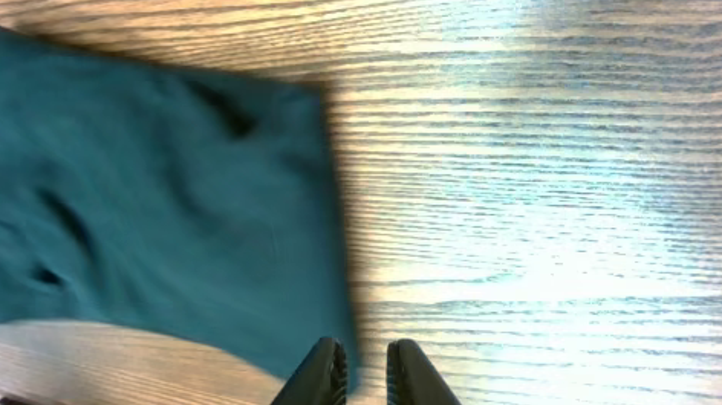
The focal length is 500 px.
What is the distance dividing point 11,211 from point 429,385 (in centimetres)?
32.9

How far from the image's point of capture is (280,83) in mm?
195

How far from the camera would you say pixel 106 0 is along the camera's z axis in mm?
207

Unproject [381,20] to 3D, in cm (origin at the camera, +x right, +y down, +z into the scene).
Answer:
(0.7, -6.2, 16.7)

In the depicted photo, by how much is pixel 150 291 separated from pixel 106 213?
0.053 m

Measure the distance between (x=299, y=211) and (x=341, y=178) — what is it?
0.026 meters

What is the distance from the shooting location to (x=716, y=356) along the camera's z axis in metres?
0.183

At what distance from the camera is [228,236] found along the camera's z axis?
0.241 meters

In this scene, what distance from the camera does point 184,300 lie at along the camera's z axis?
0.926 feet

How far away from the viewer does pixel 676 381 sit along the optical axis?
0.638ft

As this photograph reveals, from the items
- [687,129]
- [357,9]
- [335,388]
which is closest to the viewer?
[335,388]

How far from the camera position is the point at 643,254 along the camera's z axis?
173 millimetres

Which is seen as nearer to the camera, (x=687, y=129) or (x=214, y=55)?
(x=687, y=129)

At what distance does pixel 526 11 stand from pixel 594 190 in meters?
0.065

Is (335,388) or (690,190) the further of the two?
(690,190)

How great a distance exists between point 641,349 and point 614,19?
127mm

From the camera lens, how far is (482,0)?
152 mm

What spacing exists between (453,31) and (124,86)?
148mm

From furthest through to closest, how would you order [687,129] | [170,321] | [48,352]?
[48,352] > [170,321] > [687,129]

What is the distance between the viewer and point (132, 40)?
0.697 ft

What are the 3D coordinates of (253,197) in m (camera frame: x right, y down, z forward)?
(-0.048, -0.002, 0.222)

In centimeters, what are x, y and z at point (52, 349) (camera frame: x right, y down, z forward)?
(-24.6, 11.7, 40.0)
